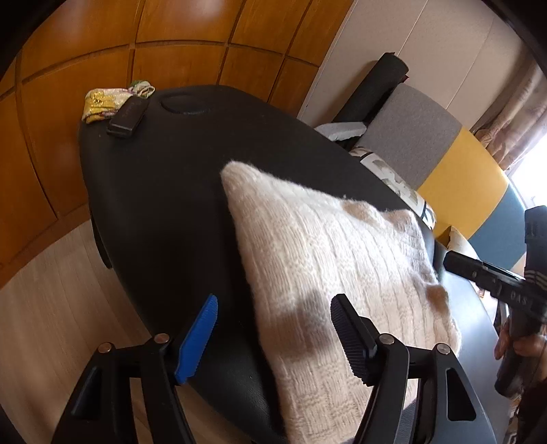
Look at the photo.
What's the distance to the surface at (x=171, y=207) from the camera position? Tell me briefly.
The camera is 8.9 inches from the surface at (x=171, y=207).
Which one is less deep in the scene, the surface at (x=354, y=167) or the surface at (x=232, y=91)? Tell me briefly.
Pretty sure it's the surface at (x=354, y=167).
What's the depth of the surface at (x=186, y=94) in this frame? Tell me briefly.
Somewhere near 17.4 inches.
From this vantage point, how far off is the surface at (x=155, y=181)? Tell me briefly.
About 9.4 inches.
